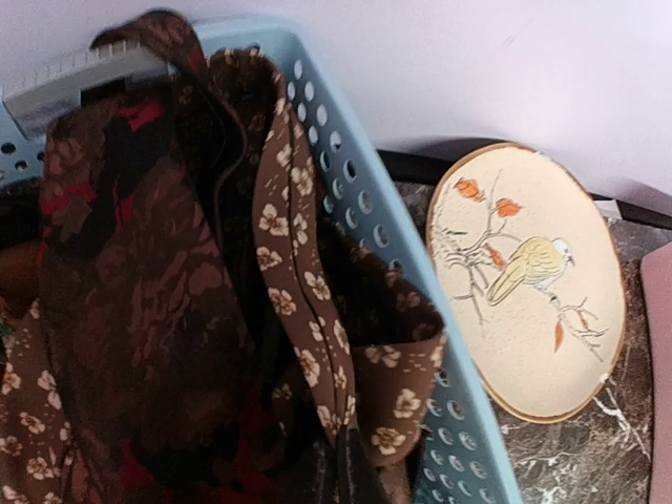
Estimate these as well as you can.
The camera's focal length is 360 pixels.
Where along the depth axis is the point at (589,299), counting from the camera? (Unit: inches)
9.3 in
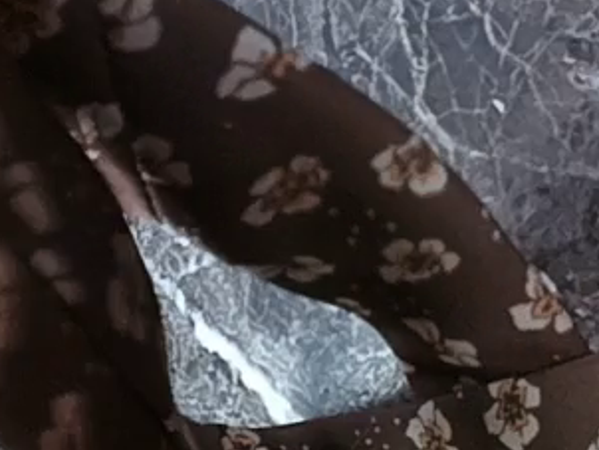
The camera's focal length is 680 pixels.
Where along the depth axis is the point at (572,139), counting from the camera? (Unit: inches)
4.0 in
